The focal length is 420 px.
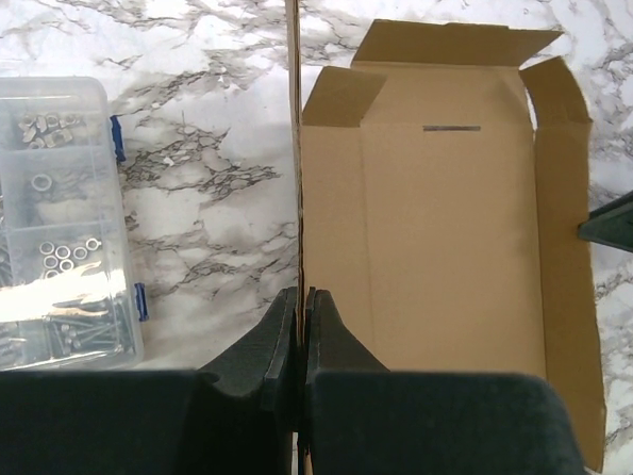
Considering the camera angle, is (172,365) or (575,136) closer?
(172,365)

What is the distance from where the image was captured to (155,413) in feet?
0.105

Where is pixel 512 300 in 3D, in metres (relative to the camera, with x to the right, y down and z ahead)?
(0.173, 0.056, 0.363)

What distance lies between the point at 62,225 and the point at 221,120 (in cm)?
14.8

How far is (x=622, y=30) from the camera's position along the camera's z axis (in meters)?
0.533

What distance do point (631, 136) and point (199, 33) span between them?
0.521 metres

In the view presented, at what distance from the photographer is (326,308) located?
0.388 feet

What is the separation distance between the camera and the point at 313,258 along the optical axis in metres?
0.347

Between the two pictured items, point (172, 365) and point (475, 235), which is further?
point (475, 235)

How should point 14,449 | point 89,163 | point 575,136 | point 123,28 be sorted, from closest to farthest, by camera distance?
point 14,449
point 89,163
point 123,28
point 575,136

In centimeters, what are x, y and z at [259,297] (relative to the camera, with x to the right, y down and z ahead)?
(-4.8, 5.0, 34.9)

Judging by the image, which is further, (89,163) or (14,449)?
(89,163)

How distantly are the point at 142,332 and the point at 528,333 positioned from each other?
0.326 m

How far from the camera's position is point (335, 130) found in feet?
1.179

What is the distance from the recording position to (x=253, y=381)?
0.226ft

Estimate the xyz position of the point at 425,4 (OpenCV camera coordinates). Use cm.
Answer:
(11.5, -24.7, 44.1)

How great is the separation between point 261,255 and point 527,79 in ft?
0.946

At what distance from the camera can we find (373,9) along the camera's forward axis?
1.381 ft

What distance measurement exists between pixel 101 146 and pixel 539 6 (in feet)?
1.668

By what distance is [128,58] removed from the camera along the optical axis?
0.343 metres

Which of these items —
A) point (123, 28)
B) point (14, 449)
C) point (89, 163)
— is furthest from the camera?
point (123, 28)

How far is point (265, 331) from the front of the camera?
0.331 ft

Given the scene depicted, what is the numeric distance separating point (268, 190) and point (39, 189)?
169mm
